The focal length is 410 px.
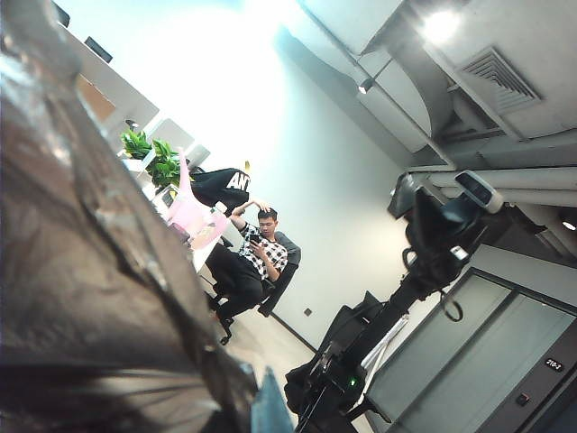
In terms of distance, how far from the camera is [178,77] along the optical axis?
467.6cm

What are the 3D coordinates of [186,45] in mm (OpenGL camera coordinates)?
(-1253, 1966, -4691)

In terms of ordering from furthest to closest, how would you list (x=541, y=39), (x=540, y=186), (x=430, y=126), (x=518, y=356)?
(x=430, y=126), (x=518, y=356), (x=540, y=186), (x=541, y=39)

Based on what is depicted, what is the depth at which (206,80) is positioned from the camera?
4.777 m

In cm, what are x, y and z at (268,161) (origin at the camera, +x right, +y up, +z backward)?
(-34.4, 70.3, -504.3)

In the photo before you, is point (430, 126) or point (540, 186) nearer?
point (540, 186)

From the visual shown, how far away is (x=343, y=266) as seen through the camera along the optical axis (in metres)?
5.439

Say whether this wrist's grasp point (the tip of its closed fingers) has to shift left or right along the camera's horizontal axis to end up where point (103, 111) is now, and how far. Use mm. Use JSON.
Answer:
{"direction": "left", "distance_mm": 626}

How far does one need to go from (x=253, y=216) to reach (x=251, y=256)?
0.726 metres

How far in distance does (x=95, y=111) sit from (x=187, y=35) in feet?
12.553

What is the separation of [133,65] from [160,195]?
3.495m

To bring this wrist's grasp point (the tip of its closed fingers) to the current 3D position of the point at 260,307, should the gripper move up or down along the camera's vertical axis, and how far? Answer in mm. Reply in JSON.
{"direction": "down", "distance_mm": 845}

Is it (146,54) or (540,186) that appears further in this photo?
(146,54)

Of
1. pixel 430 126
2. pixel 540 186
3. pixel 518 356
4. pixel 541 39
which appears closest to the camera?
pixel 541 39

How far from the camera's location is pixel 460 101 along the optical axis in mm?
4655

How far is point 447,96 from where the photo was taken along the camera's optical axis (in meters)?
4.645

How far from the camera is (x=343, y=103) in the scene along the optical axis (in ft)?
17.404

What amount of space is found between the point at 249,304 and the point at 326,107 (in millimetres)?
2866

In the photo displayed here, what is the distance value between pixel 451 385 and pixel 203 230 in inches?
155.28

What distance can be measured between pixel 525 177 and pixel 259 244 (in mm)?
2423

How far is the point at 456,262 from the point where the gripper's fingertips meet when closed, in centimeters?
53.2

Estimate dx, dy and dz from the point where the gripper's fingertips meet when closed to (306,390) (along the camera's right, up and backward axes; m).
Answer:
(0.027, -0.235, -0.557)

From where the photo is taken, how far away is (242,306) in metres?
3.515

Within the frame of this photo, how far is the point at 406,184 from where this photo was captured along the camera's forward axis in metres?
0.537

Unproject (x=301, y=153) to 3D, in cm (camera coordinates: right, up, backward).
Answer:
(6.9, 81.3, -517.3)

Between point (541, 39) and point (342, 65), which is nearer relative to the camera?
point (541, 39)

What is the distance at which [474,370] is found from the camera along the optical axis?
4.357 meters
